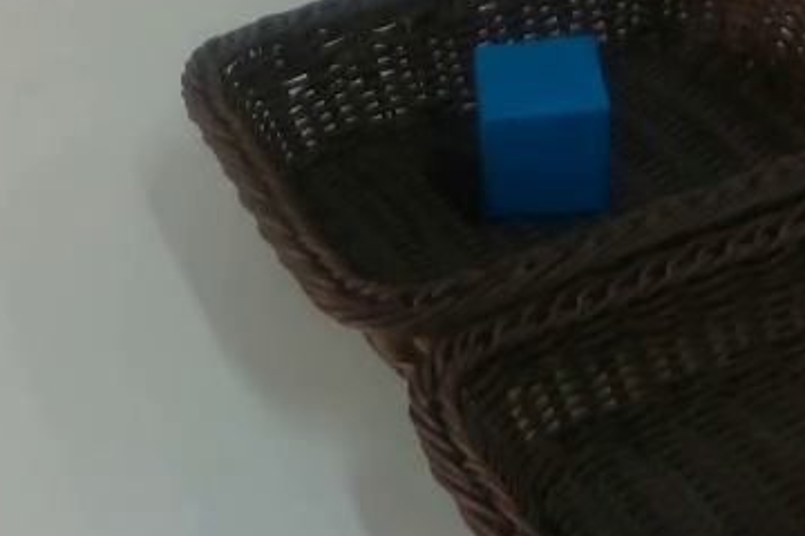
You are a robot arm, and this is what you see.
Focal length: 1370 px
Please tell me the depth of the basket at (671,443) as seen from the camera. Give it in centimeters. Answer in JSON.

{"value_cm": 49.1}

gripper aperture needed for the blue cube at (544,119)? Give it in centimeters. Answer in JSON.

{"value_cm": 5.0}

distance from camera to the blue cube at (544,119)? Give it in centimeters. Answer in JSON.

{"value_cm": 52.7}

